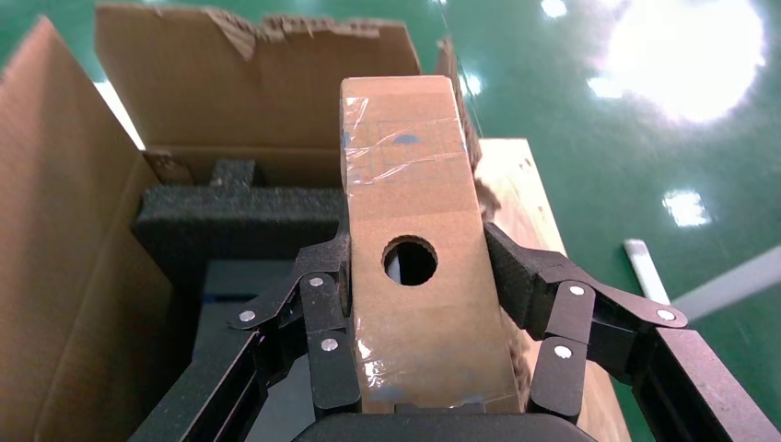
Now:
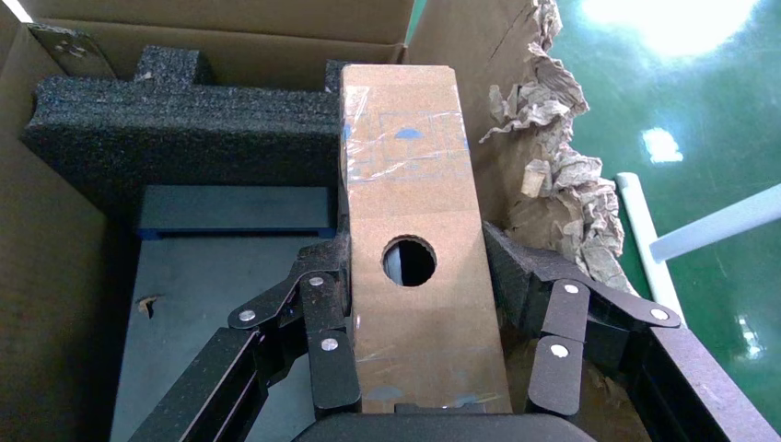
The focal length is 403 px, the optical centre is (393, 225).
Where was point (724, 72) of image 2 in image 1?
[721, 143]
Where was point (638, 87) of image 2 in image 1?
[638, 160]
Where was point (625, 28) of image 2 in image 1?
[621, 108]
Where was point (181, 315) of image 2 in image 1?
hidden
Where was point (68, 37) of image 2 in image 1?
[166, 157]
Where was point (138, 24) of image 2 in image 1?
[214, 146]
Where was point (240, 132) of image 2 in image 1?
[284, 221]
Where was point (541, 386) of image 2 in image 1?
on the gripper
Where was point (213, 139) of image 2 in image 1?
[263, 226]
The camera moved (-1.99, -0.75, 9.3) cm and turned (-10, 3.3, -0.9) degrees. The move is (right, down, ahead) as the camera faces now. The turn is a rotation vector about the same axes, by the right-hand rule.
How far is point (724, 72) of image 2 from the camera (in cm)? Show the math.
In image 1: (721, 143)
Lens distortion: small
Without the rotation = (721, 143) rotated by (10, -3.3, 0.9) degrees = (701, 77)
Disparity in x = 701 − 724 = -23 px
Pixels from centre = 701 − 393 = 308 px
Depth = (focal length × move right − pixels from centre × move ahead) / disparity = (403 × (-1.99) − 308 × 9.3) / (-23) = (-801.97 − 2864.4) / (-23) = -3666.37 / (-23) = 159.4 cm
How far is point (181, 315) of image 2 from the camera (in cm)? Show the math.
In image 1: hidden, so can't triangulate
Depth ≈ 32.4 cm
